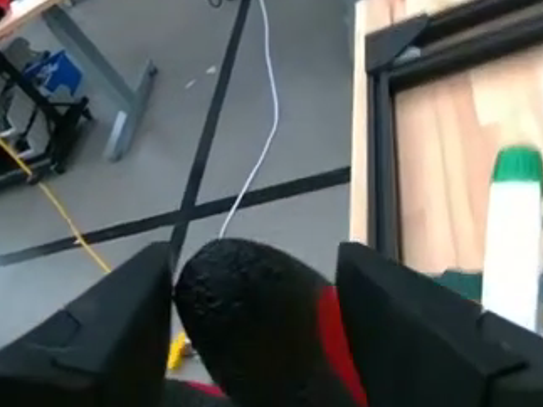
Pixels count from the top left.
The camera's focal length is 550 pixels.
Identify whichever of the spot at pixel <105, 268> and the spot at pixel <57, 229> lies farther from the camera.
I'd go with the spot at pixel <57, 229>.

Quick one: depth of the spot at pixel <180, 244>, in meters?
About 1.92m from the camera.

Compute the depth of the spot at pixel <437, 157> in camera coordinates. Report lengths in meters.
It's about 0.43m away.

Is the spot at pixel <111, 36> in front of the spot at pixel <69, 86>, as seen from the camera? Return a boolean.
false

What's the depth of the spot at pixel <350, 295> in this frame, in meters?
I'd say 0.10m.

